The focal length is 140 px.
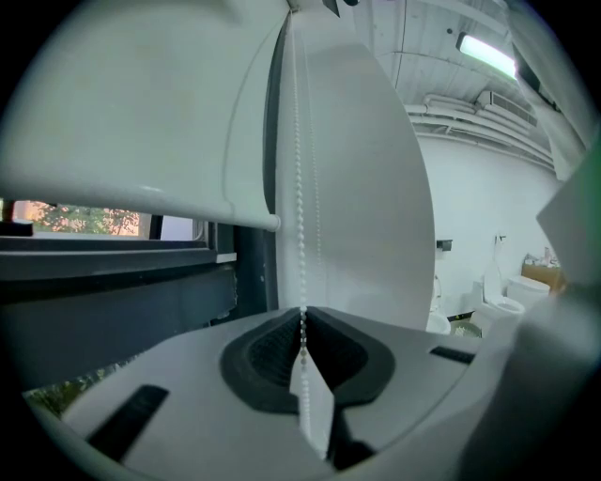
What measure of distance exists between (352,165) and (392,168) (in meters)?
0.056

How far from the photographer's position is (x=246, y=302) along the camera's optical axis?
0.192 metres

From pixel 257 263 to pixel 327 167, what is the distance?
0.169m

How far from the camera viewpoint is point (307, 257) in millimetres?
202

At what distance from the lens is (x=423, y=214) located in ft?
0.496

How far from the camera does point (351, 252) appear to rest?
0.600 feet

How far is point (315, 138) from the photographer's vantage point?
0.199 meters

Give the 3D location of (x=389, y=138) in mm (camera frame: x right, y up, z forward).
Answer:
(131, 149, 162)

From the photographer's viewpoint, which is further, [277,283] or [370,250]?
[277,283]

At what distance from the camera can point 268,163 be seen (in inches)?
7.76

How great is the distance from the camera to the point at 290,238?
0.693ft

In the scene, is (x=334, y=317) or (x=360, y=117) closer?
(x=334, y=317)

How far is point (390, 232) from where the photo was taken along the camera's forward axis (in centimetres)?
16.6

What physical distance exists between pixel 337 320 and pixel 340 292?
114mm

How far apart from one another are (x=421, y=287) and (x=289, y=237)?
201 mm

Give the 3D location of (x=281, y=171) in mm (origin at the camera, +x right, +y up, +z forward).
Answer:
(-31, 112, 217)

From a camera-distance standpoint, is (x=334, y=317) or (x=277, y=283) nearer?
(x=334, y=317)
